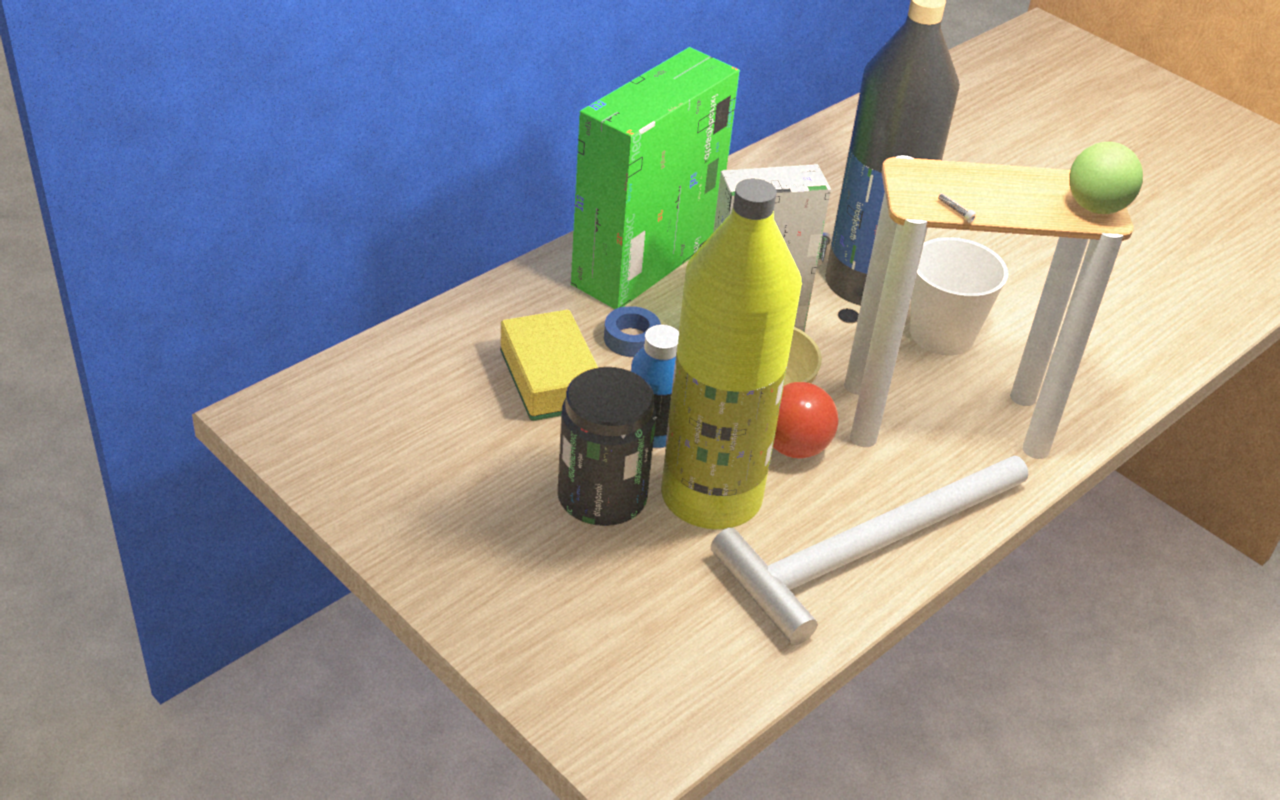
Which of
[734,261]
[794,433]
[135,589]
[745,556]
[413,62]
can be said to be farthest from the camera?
[135,589]

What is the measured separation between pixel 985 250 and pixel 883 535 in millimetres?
350

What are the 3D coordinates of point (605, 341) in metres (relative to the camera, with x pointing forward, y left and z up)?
(1.456, 0.033, 0.055)

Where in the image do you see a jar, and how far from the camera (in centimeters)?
[606,446], 121.5 centimeters

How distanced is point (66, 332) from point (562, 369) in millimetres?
1257

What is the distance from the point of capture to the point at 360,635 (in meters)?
1.949

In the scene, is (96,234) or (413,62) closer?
(96,234)

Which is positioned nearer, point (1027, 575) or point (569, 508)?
point (569, 508)

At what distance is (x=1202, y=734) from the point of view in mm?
1927

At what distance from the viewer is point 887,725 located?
190.3 cm

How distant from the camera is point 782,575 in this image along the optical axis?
4.020ft

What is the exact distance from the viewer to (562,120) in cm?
179.1

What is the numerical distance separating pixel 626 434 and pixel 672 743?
0.795 ft

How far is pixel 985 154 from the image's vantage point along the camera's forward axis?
1754 mm

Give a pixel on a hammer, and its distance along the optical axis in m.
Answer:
(850, 545), 1.255 m

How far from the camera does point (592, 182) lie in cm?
142.6

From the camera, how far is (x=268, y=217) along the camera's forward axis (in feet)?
5.099

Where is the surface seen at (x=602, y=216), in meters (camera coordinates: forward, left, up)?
(1.440, 0.035, 0.171)

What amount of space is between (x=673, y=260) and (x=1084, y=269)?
0.437 metres
